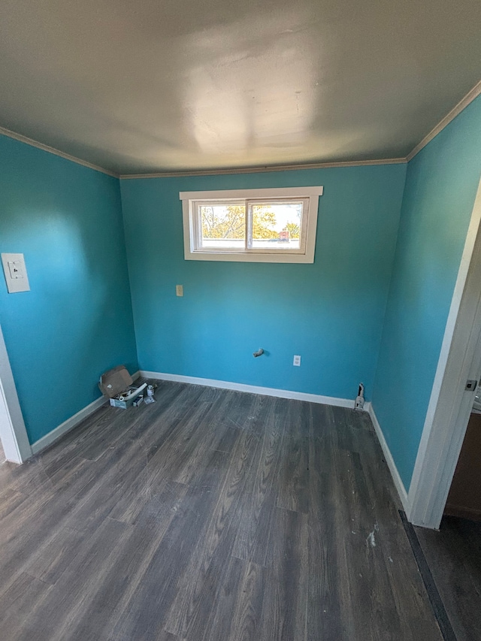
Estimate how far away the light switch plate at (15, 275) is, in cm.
169.6
